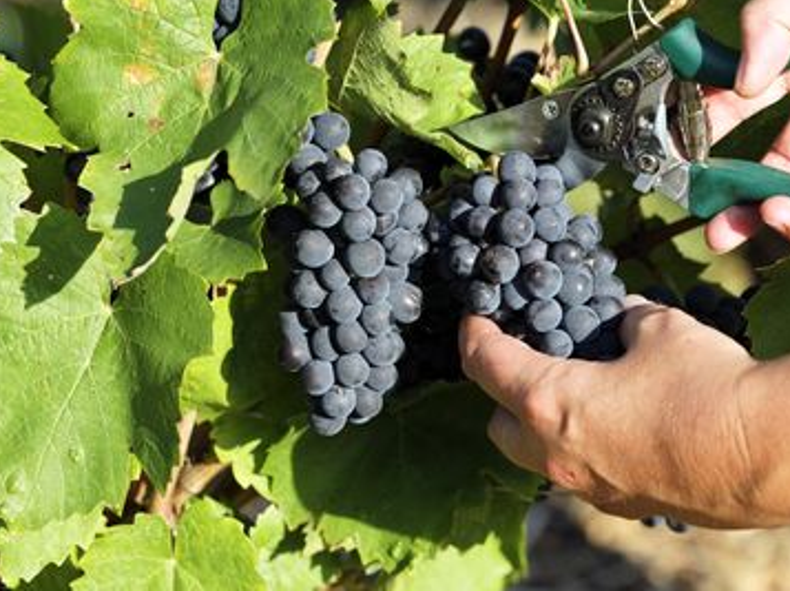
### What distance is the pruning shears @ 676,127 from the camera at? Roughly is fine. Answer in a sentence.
Seen from the camera, the pruning shears @ 676,127 lies at a depth of 103 cm.

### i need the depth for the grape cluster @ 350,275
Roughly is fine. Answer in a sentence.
The camera sees the grape cluster @ 350,275 at a depth of 101 cm.

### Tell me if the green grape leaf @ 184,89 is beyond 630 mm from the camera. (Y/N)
Y.

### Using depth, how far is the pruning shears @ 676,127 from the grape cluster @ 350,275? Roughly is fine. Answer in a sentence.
As the crow flies, the pruning shears @ 676,127 to the grape cluster @ 350,275 is 14 cm.

